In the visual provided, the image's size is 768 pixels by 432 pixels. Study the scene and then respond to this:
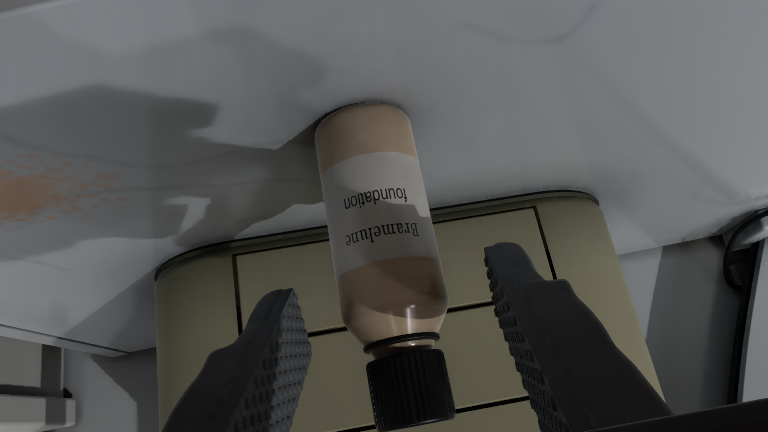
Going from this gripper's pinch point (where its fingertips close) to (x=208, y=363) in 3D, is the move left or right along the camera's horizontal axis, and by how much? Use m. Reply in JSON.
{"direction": "left", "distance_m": 0.046}

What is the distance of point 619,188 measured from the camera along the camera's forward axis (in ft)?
1.05

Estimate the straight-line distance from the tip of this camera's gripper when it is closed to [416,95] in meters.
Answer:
0.07

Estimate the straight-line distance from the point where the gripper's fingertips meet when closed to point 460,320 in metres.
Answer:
0.10

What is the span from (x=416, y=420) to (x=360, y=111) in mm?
96

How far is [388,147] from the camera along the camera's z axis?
185 mm

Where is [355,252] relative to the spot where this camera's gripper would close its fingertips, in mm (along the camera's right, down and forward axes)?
(-12, -16, -10)

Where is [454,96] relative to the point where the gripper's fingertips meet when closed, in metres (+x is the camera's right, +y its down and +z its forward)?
(0.020, -0.068, 0.015)

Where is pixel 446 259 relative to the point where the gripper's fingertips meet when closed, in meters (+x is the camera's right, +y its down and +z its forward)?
(0.027, -0.006, 0.100)

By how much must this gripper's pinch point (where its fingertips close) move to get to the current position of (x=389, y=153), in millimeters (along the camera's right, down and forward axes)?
(-2, -47, 0)

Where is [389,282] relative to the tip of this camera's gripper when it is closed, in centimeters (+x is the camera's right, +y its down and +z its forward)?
(-0.2, -0.8, -1.5)

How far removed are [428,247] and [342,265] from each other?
0.088 feet

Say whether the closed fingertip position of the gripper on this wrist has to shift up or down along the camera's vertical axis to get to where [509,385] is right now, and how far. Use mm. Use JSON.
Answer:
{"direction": "down", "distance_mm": 50}

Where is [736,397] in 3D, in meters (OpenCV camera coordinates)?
(0.245, 0.126, 0.405)

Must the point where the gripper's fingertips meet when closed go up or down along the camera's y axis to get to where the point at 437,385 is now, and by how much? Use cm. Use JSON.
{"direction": "down", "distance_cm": 2.1}

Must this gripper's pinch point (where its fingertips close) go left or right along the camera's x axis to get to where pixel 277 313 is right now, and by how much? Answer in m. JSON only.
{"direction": "left", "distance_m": 0.034}

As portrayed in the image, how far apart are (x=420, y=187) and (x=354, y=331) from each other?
50 millimetres

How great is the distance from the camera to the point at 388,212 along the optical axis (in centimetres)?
17.6

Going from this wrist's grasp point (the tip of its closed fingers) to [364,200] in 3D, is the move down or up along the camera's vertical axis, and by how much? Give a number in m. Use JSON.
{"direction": "up", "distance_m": 0.032}

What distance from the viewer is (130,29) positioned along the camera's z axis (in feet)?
0.47
